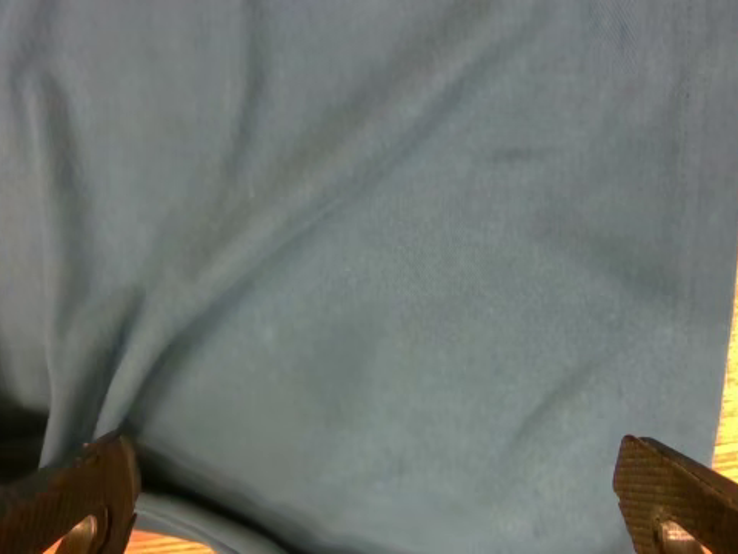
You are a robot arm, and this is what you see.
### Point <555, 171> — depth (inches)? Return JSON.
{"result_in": 7.5}

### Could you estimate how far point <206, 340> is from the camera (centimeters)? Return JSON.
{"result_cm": 25.2}

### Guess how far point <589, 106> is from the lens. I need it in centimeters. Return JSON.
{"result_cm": 18.2}

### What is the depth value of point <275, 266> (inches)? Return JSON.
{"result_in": 9.1}

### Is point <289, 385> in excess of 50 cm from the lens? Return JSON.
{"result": false}

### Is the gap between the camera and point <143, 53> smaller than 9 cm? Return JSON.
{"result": false}

